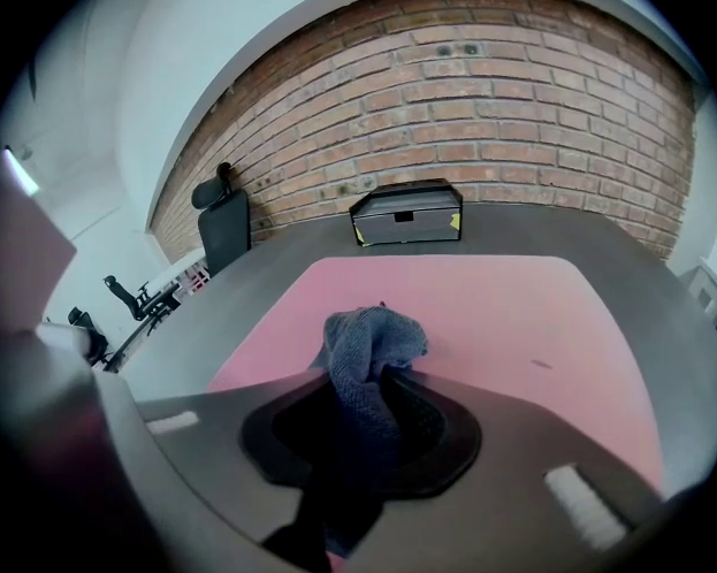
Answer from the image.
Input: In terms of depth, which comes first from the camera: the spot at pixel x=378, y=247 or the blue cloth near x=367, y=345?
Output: blue cloth near x=367, y=345
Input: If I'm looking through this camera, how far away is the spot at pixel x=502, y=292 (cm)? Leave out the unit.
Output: 16.7
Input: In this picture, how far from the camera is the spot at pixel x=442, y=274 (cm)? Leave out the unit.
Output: 21.9
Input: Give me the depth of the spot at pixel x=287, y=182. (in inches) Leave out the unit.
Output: 23.8
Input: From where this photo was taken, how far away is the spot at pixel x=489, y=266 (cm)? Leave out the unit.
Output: 20.6
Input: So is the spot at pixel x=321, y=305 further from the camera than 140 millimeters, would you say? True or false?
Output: true
